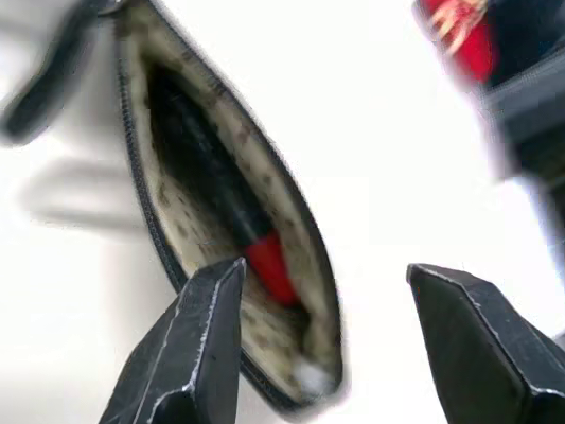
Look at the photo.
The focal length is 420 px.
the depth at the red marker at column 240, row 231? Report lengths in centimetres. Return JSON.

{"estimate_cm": 18.0}

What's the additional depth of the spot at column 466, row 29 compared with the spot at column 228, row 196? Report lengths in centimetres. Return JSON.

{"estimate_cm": 40.7}

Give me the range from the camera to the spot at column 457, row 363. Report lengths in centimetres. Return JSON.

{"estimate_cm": 7.4}

